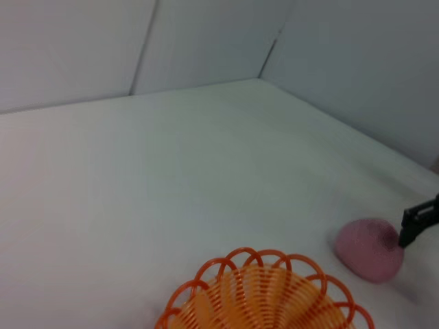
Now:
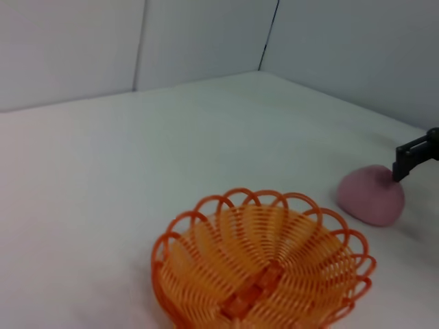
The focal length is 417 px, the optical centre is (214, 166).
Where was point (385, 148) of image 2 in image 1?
[381, 182]
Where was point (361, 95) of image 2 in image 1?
[360, 117]
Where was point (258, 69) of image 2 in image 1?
[259, 76]
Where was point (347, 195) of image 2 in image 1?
[347, 246]
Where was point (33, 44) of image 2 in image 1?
[28, 49]
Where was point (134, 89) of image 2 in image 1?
[131, 93]
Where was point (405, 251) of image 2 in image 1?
[400, 315]
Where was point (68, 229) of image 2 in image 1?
[56, 282]
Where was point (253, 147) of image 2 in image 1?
[252, 175]
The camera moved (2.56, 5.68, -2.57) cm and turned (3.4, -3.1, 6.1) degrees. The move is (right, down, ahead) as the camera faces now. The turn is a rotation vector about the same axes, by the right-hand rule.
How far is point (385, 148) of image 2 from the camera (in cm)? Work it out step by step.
In image 1: (381, 182)
Lens distortion: small
With the camera's turn undone = (381, 182) rotated by (-3.4, 3.1, -6.1) degrees = (410, 188)
Shift in y = 188 - 148 = 40 px
Pixels from centre = 188 - 166 = 22 px
Depth = (focal length * move down - pixels from centre * move ahead) / shift = (417 * 5.68 - 22 * (-2.57)) / 40 = (2368.56 - (-56.54)) / 40 = 2425.1 / 40 = 60.6 cm
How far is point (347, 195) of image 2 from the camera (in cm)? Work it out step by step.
In image 1: (347, 246)
Lens distortion: small
With the camera's turn undone = (347, 246) rotated by (-3.4, 3.1, -6.1) degrees = (384, 257)
Shift in y = 257 - 195 = 62 px
Pixels from centre = 257 - 166 = 91 px
Depth = (focal length * move down - pixels from centre * move ahead) / shift = (417 * 5.68 - 91 * (-2.57)) / 62 = (2368.56 - (-233.87)) / 62 = 2602.43 / 62 = 42.0 cm
